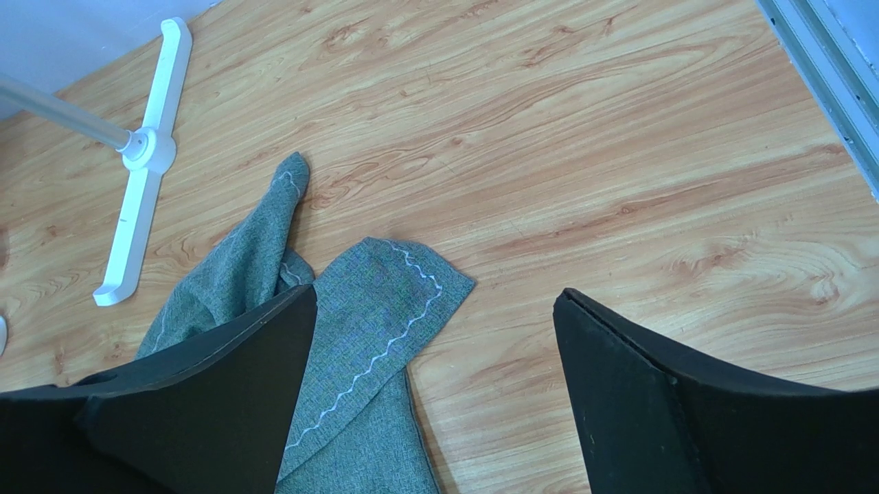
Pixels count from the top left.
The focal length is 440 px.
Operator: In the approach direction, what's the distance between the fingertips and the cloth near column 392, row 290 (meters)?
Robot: That'd be 0.129 meters.
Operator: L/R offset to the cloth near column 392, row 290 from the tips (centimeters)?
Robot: I'd say 3.5 centimeters to the left.
